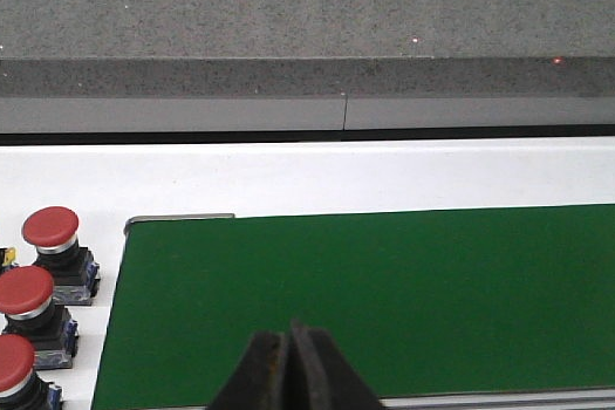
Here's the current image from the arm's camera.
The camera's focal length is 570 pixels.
Check whether the width of the red button located at (52, 226) is under 9 centimeters.
yes
Compute the depth of the red button located at (52, 226) in camera coordinates. [centimeters] Digits only.
40.4
